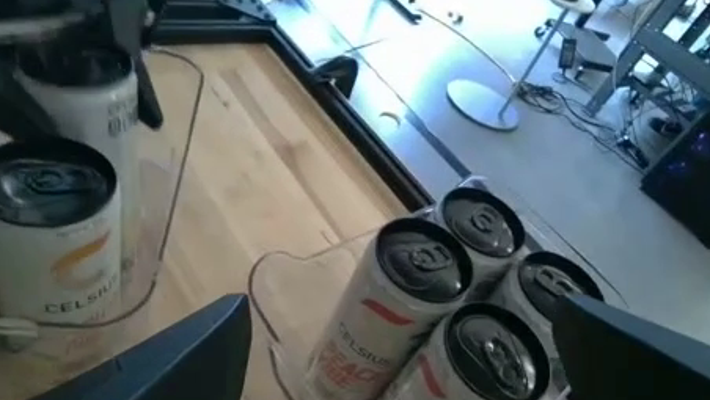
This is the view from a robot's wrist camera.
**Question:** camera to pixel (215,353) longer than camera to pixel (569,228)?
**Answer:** No.

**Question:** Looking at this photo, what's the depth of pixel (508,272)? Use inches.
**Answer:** 10.9 inches.

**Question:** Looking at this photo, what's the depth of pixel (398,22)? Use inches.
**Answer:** 121.3 inches.

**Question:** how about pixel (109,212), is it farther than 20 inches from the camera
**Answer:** No.

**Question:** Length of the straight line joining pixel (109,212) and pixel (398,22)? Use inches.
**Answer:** 120.8 inches.

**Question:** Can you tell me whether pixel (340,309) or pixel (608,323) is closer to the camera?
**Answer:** Pixel (608,323).

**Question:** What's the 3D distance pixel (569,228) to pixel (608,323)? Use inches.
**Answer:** 90.6 inches.

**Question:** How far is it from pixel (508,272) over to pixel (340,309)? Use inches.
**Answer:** 3.8 inches.

